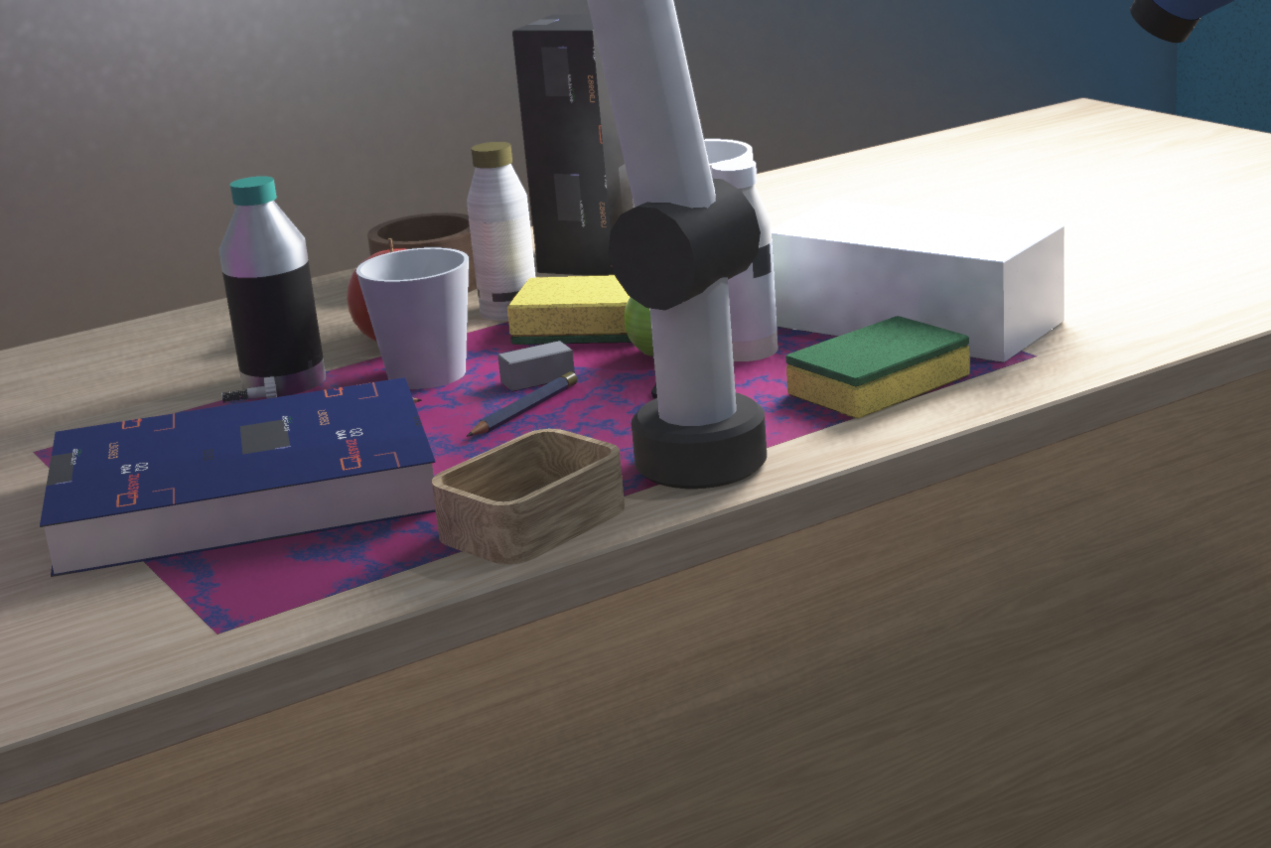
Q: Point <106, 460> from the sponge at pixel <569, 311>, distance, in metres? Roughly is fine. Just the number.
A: 0.4
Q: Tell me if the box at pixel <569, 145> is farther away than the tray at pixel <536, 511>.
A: Yes
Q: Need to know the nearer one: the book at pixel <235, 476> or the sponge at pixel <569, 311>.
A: book
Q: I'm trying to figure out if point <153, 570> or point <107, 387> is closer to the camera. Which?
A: point <153, 570>
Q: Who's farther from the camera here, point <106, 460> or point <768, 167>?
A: point <768, 167>
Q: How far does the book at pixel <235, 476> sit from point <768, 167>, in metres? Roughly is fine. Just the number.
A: 3.3
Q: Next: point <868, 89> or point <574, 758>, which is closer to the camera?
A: point <574, 758>
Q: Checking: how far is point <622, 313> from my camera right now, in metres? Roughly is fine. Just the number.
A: 1.3
